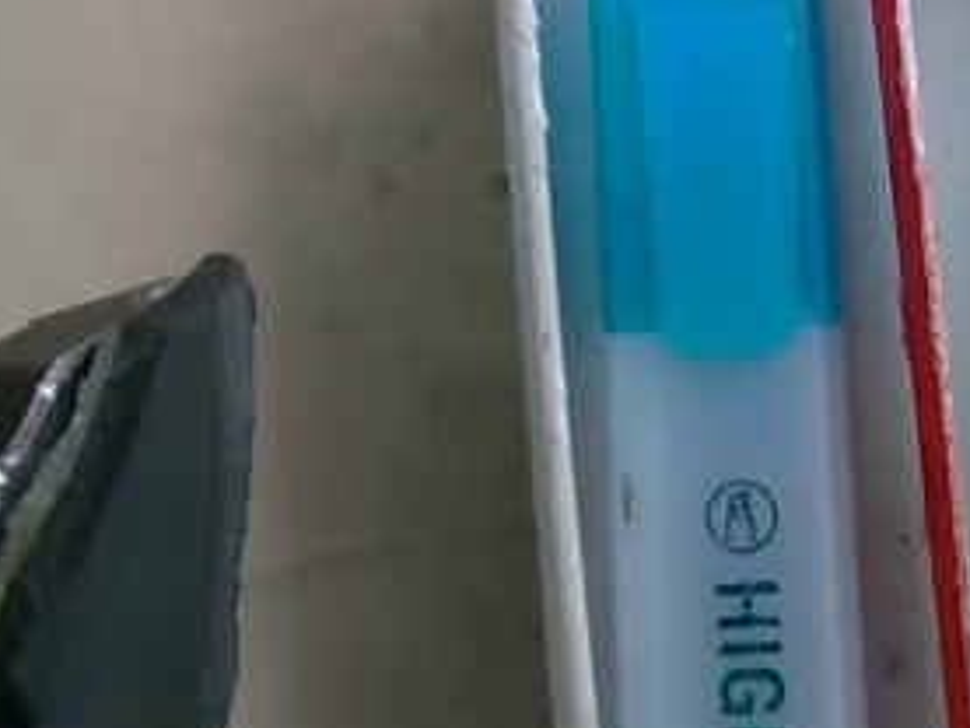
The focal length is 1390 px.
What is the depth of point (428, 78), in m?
0.143
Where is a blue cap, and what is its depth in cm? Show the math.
Pixel: (716, 208)
Opposite edges: (596, 158), (823, 147)
Size in pixels = √((823 - 596)² + (158 - 147)²) = 227 px
Actual size ≈ 2.2 cm
Distance = focal length × actual size / size in pixels = 1390 × 2.2 / 227 = 13.5 cm
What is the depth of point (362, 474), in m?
0.141
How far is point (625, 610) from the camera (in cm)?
12.8
